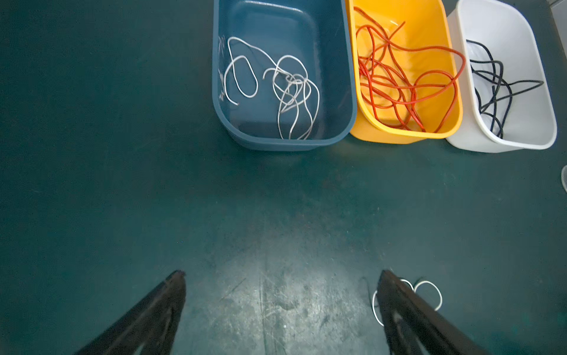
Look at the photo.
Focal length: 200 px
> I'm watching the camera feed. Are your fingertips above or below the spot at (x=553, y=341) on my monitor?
Above.
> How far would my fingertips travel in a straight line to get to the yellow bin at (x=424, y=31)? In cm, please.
42.7 centimetres.
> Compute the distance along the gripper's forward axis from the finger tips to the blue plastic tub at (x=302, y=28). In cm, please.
31.4 centimetres.
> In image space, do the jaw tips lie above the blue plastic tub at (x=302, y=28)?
No.
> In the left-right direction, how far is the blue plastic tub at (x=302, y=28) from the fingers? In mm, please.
40 millimetres to the right.
